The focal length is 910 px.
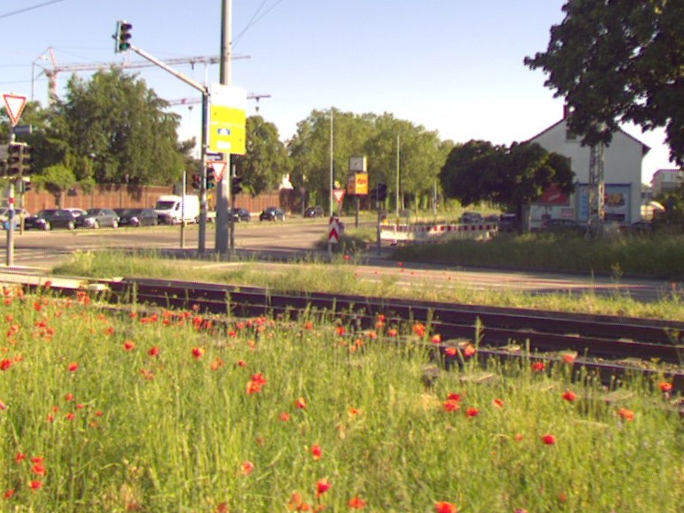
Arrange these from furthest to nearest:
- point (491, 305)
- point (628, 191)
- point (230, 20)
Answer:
point (628, 191) > point (230, 20) > point (491, 305)

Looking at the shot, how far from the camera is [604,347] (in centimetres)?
976

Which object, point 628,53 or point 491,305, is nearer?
point 491,305

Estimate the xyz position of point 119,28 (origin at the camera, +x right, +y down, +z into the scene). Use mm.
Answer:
(-6453, -6401, 25868)

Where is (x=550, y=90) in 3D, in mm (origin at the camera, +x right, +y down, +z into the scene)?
(7139, -5547, 31300)

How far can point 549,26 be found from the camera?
29871mm

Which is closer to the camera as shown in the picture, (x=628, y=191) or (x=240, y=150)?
(x=240, y=150)

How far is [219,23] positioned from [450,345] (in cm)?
2691

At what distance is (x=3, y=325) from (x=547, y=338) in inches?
223

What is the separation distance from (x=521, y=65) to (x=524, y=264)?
284 inches

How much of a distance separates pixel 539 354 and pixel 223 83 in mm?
26302

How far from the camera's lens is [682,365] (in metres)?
9.23

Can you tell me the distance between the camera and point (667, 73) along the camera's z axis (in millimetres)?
34026

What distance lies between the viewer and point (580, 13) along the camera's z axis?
98.7 feet

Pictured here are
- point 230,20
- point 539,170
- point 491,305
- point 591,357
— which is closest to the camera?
point 591,357

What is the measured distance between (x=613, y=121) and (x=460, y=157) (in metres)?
12.1

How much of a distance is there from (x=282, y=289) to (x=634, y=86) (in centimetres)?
1773

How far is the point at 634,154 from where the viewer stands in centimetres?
6876

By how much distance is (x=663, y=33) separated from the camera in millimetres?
27700

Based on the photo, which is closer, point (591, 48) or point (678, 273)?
point (678, 273)

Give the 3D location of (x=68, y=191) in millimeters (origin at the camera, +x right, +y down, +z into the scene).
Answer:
(-23936, -5592, 78779)

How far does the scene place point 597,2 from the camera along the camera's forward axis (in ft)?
97.8

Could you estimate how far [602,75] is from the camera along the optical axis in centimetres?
2881
